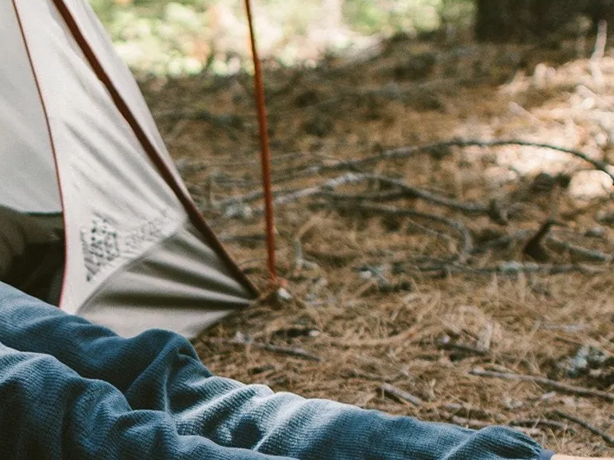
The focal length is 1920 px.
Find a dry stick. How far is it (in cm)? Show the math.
Pixel: (438, 150)
Endpoints: (223, 205), (604, 162)
Size in the image = sqrt((604 - 223)**2 + (205 - 162)**2) = 383 px
True size ~ 44.5 cm
Depth = focal length * true size / size in the image = 1920 * 44.5 / 383 = 223.1 cm
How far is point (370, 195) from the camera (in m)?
2.138
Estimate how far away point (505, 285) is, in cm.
185.4
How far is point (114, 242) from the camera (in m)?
1.712
